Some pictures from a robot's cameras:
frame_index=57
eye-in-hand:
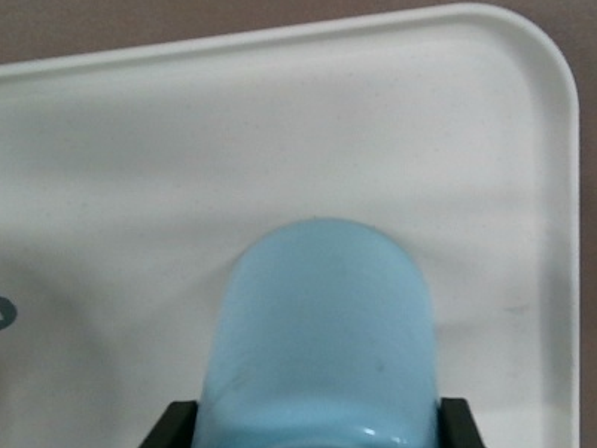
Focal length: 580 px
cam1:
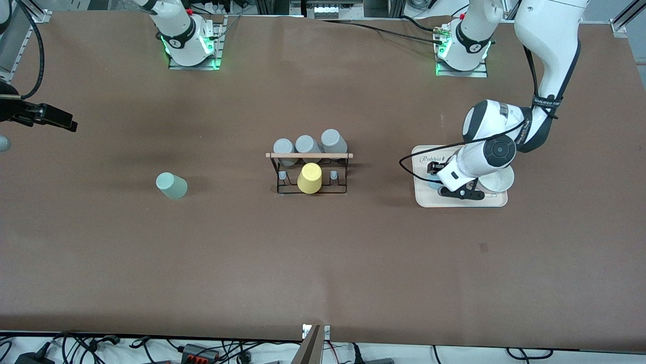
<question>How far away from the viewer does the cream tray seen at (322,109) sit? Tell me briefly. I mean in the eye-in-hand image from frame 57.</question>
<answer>The cream tray seen at (322,109) sits about 18 cm away.</answer>
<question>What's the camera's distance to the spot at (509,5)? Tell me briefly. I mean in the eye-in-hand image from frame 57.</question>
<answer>Its depth is about 16 cm.</answer>
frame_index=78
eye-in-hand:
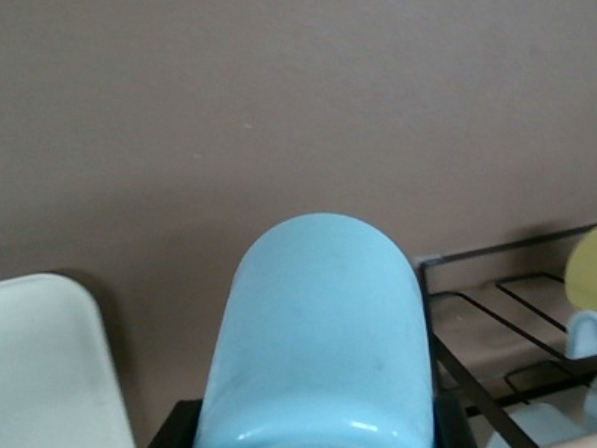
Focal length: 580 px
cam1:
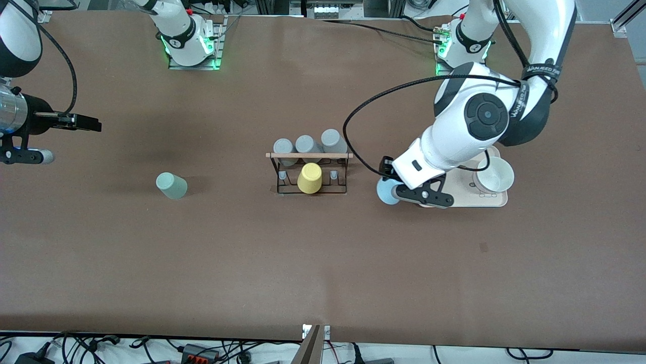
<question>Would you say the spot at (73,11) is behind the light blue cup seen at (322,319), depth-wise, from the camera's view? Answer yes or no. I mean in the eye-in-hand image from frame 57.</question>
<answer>Yes.</answer>
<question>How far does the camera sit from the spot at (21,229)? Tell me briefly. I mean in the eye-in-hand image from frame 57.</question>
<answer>It's about 19 cm away.</answer>
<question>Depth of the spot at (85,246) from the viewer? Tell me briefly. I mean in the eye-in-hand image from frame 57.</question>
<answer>I'd say 20 cm.</answer>
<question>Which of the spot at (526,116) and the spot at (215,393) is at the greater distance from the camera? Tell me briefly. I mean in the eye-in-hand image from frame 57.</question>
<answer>That's the spot at (526,116).</answer>
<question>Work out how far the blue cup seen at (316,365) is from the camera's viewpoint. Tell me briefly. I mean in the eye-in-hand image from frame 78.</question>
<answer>Around 13 cm.</answer>
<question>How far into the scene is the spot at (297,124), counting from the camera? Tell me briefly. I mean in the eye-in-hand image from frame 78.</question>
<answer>Close to 41 cm.</answer>
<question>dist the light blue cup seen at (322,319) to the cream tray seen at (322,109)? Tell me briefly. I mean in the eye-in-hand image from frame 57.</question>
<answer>Somewhere around 7 cm.</answer>
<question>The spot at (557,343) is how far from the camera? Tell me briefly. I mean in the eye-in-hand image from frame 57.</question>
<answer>20 cm.</answer>
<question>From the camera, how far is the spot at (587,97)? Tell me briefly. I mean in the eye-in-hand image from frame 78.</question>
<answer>About 42 cm.</answer>
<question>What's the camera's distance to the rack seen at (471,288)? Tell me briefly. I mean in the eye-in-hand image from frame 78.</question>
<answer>It's roughly 44 cm from the lens.</answer>
